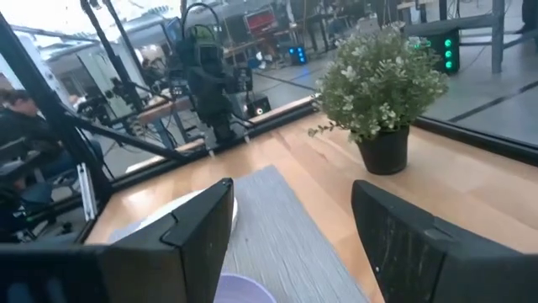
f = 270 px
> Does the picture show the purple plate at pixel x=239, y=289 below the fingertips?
yes
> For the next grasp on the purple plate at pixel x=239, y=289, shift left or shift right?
left
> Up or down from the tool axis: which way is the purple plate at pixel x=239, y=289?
down
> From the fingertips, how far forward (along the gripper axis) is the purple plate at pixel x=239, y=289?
14.4 cm
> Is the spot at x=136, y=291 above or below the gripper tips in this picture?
below
